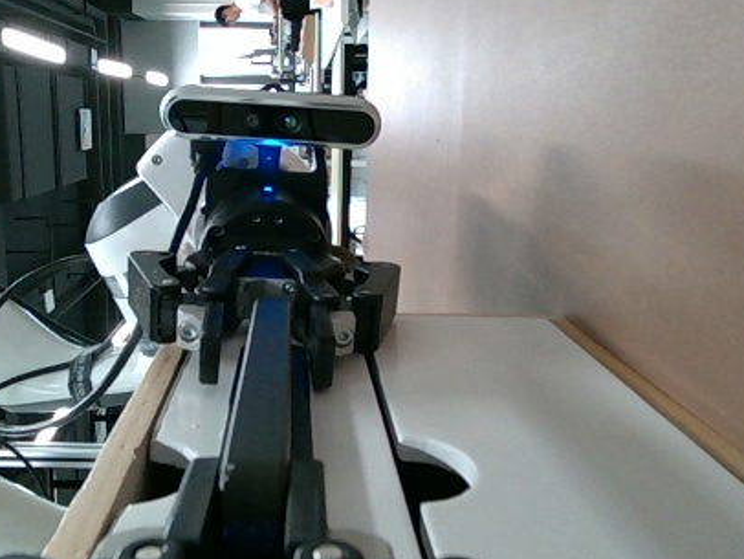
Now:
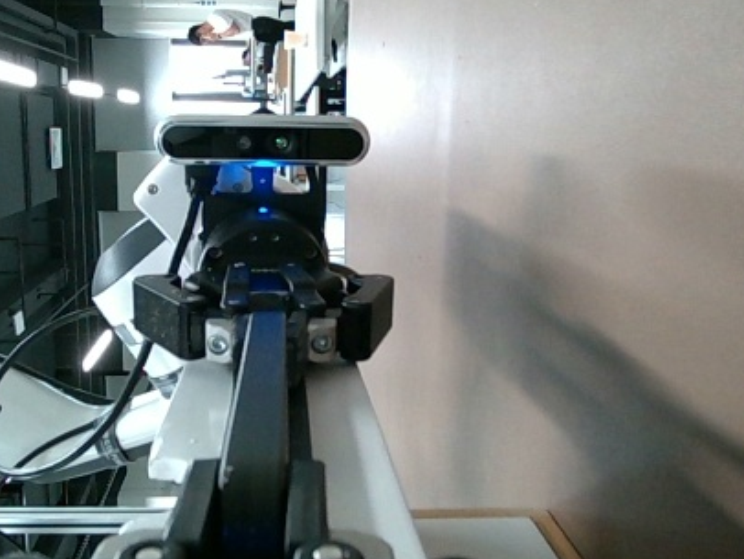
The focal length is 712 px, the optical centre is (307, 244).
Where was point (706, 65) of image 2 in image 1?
out of view
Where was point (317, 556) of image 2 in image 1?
on the gripper
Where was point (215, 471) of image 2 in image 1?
on the gripper
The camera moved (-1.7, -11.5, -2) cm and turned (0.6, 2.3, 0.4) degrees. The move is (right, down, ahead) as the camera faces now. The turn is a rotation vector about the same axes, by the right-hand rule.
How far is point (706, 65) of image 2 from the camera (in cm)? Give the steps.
In image 1: out of view, so can't triangulate
Depth by eye ≈ 26.0 cm
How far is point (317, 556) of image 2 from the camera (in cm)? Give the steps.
In image 1: it moves with the camera, so can't triangulate
Depth by eye ≈ 11.8 cm
